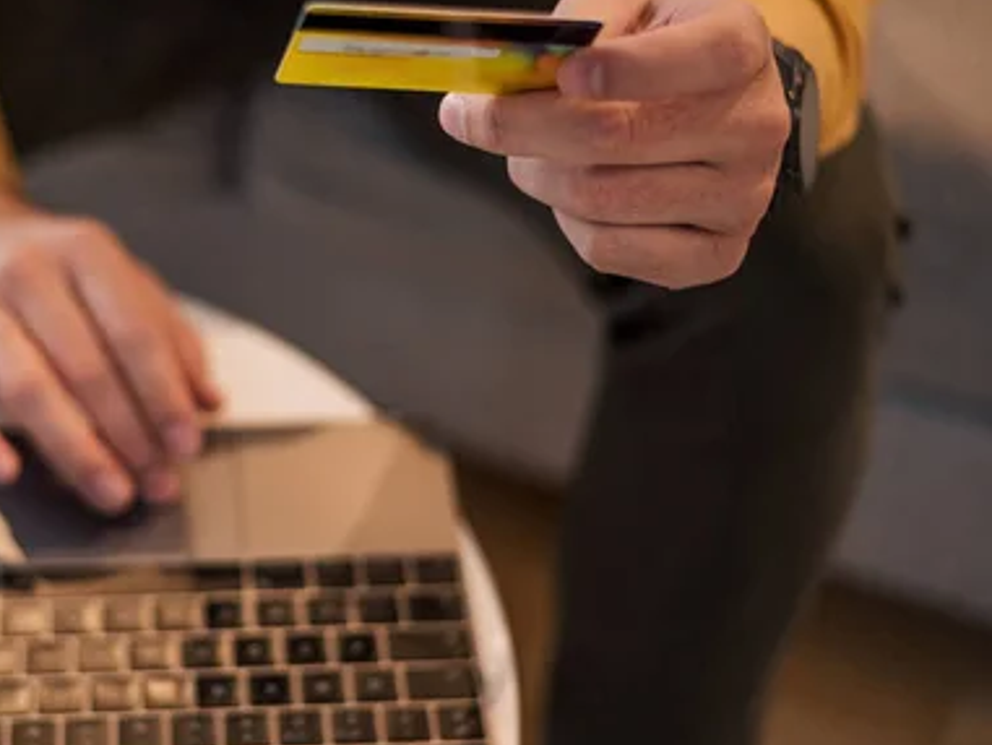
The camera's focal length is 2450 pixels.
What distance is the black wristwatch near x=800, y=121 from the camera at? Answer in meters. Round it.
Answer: 0.77 meters
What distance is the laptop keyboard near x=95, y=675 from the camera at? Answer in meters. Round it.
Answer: 0.83 meters
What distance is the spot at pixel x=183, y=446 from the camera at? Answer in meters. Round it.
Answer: 0.89 meters
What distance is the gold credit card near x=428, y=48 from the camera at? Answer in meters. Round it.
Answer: 0.65 meters
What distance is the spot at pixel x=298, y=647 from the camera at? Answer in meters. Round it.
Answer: 0.84 meters
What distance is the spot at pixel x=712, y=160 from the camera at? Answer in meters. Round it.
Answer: 0.72 meters
